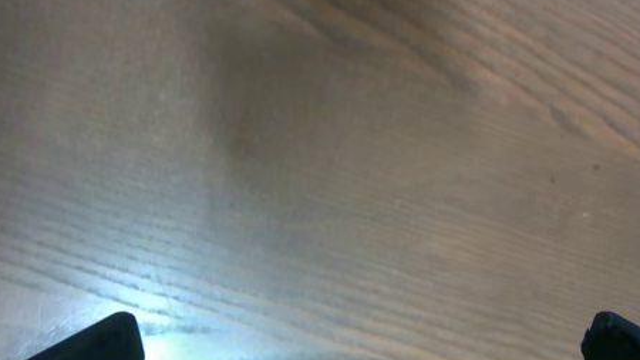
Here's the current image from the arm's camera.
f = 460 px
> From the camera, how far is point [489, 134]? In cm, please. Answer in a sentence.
The estimated depth of point [489, 134] from the camera is 30.1 centimeters.
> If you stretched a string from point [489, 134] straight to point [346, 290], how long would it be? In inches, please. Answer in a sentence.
The Euclidean distance from point [489, 134] to point [346, 290] measures 5.5 inches.
